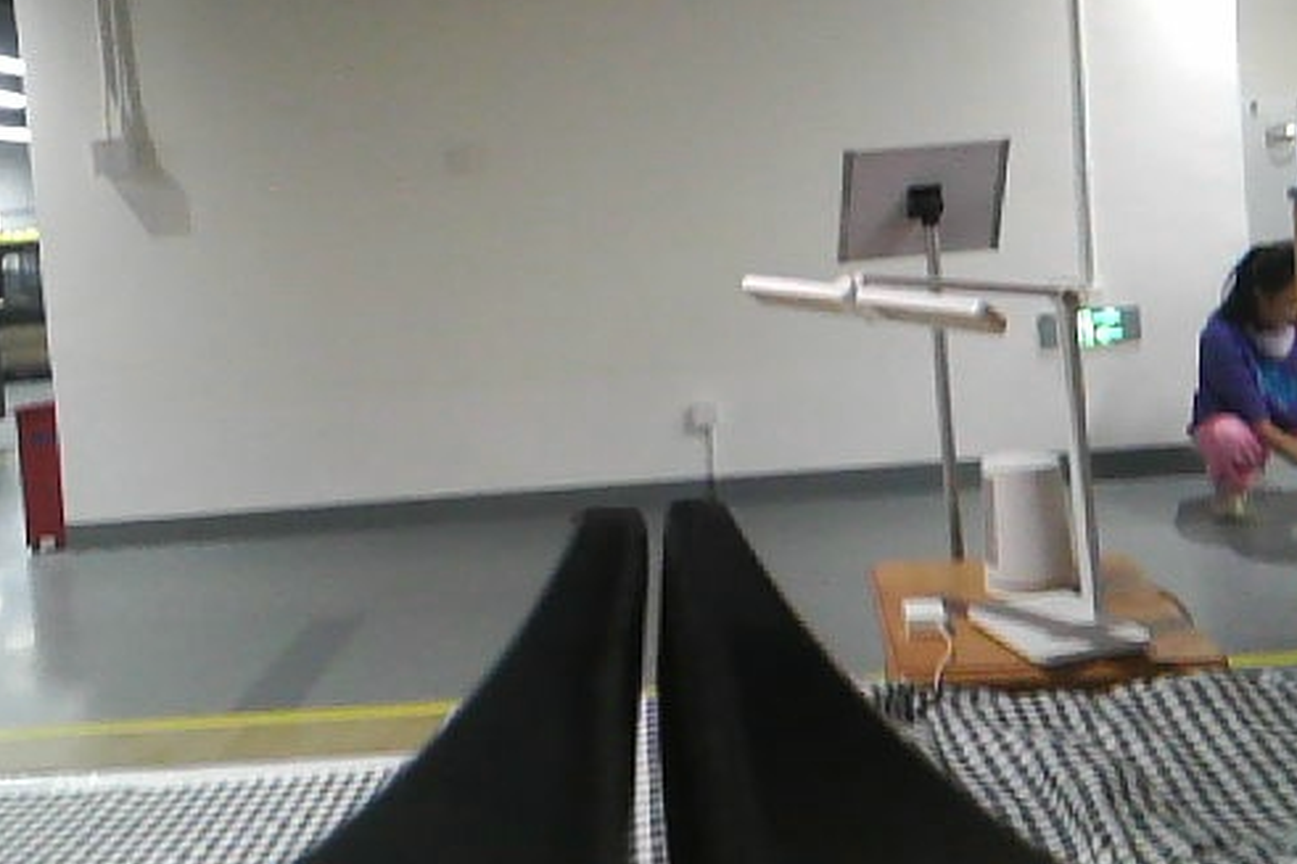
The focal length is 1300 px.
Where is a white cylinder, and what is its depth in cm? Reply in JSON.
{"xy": [1028, 527], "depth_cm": 186.9}
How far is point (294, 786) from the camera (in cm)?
144.3
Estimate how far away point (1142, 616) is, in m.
1.72
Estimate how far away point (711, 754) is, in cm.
7.7
